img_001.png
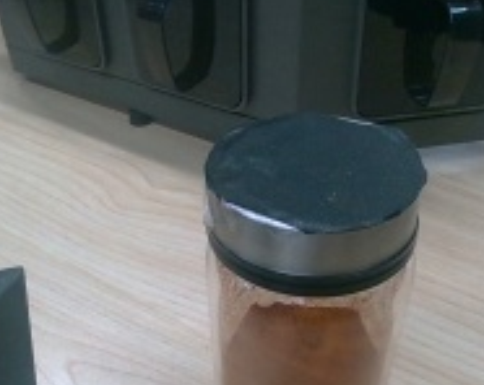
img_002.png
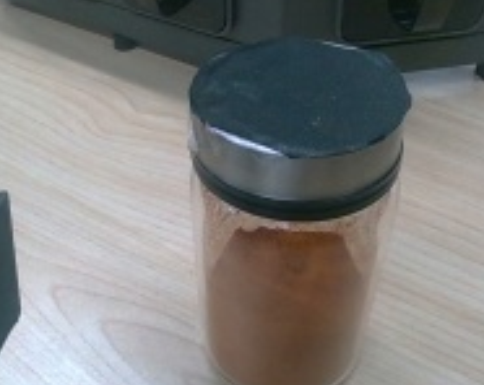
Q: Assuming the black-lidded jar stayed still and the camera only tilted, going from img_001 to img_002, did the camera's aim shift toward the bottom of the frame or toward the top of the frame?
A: toward the bottom of the frame
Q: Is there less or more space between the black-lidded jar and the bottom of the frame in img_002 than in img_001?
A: more
